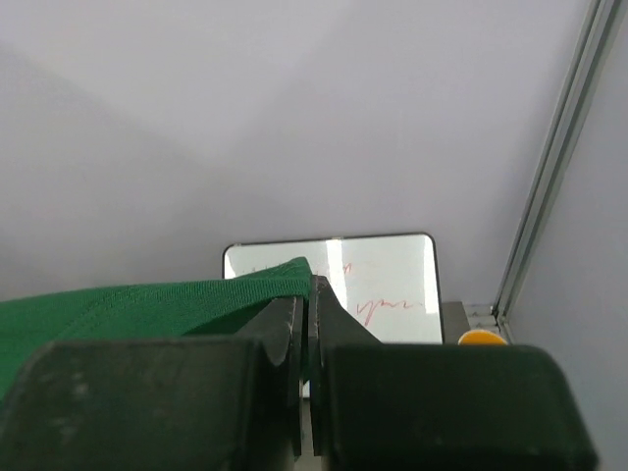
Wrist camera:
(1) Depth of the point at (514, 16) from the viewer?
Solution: 49.7 cm
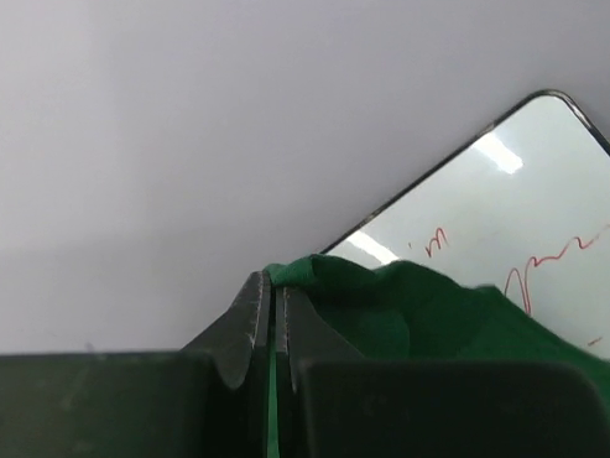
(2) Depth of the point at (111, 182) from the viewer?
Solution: 45.4 cm
